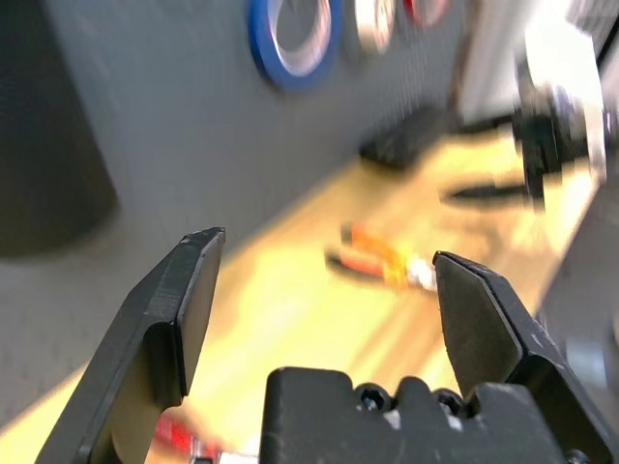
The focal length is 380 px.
Q: how far away is point <73, 133> from the camera in this shot
(in cm) Digits only.
A: 24.8
Q: Camera distance of point <493, 36>? (in cm) Digits only.
A: 82.3
Q: Point <310, 176> is how far from the camera? (in cm) Digits only.
A: 47.0
Q: Point <73, 133> from point <133, 382>, distance? (in cm) Digits only.
A: 23.1
Q: Estimate depth: point <221, 165>. (in cm) Digits only.
A: 35.7
Q: Where along the depth axis is point <410, 296>, counting from the camera? (in cm) Digits only.
A: 37.8
Q: Distance of point <407, 250> relative to point <493, 36>? (in cm) Digits only.
A: 66.8
Q: Measure point <310, 176> to point <410, 296>, straight line. (in cm) Digits only.
A: 18.9
